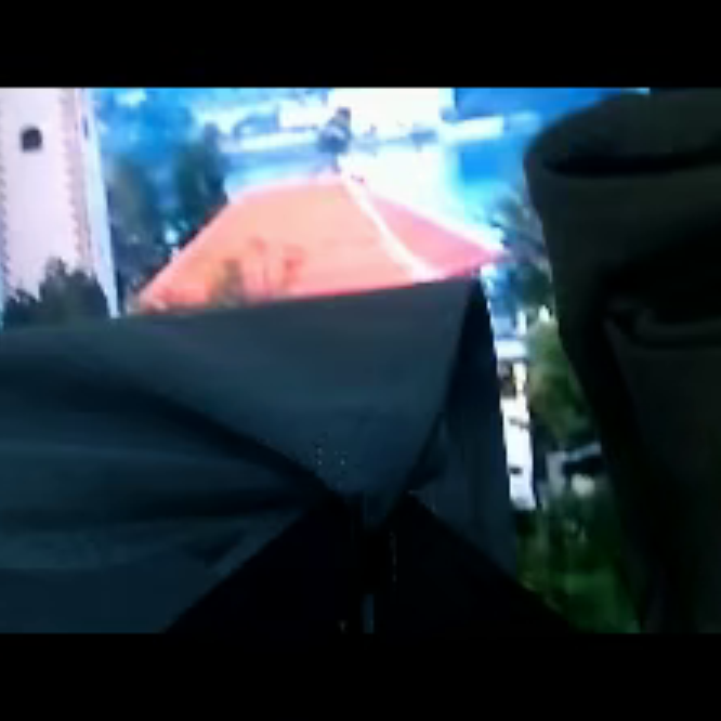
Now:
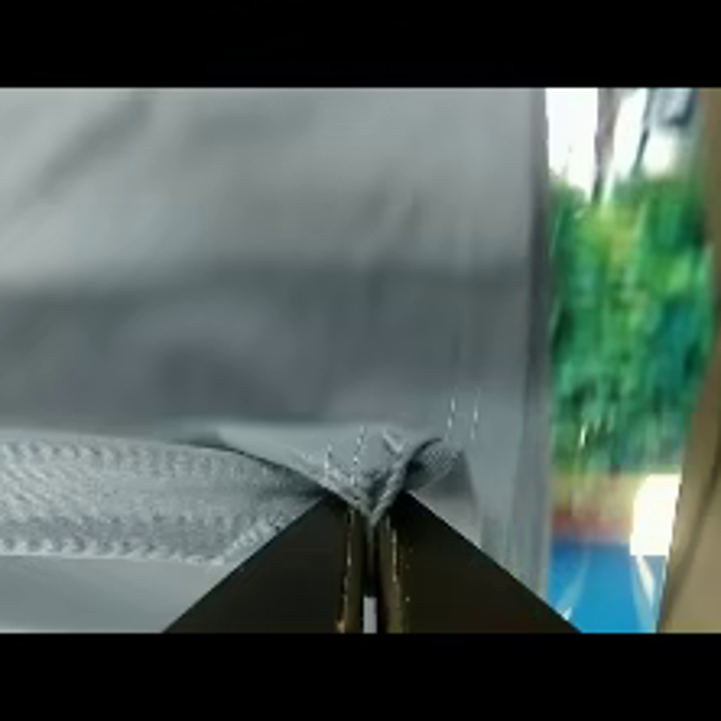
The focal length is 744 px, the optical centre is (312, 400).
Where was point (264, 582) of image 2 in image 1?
on the gripper
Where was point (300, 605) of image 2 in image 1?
on the gripper
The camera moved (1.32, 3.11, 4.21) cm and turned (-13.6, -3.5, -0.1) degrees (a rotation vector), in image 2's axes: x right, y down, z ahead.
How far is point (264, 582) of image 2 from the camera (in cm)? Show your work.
Match in image 1: it moves with the camera, so can't triangulate
Estimated depth ≈ 11.6 cm
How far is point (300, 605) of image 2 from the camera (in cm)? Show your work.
Match in image 1: it moves with the camera, so can't triangulate
Estimated depth ≈ 10.9 cm
